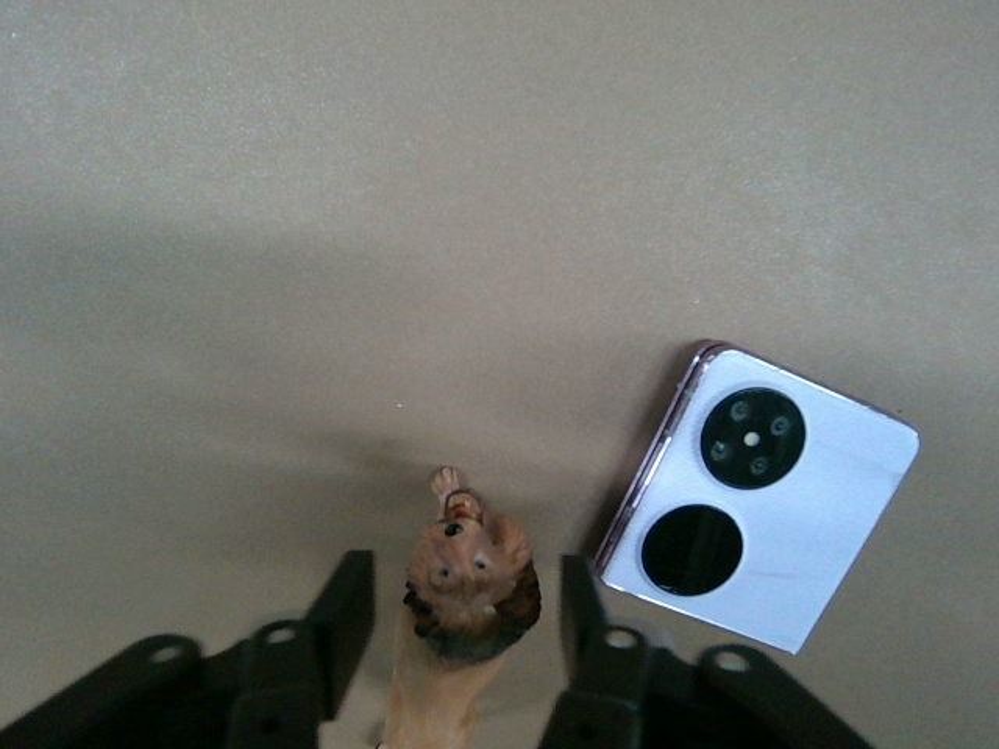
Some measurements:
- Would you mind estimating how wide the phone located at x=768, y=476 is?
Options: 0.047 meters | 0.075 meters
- 0.075 meters
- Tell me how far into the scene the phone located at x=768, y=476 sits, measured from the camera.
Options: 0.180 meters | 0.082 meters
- 0.180 meters
